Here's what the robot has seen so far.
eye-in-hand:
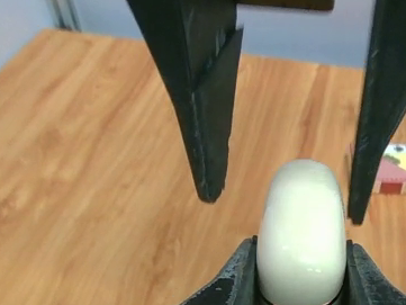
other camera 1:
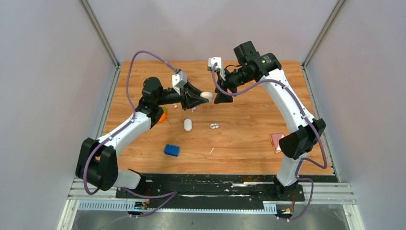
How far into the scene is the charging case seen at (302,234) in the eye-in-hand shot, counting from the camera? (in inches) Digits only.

4.4

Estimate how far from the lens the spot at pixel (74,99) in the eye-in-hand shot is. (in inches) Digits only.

28.0

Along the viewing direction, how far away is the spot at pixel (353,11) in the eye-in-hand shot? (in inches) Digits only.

28.5

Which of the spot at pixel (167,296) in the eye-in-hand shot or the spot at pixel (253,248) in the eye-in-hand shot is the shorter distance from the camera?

spot at pixel (253,248) in the eye-in-hand shot

